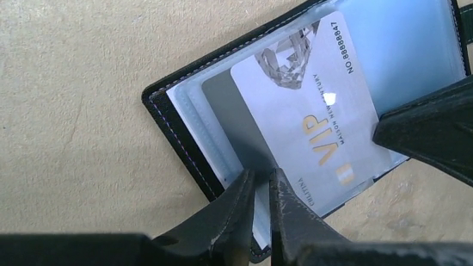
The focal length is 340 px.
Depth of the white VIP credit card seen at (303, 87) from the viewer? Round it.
roughly 6 in
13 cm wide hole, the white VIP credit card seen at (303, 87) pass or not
yes
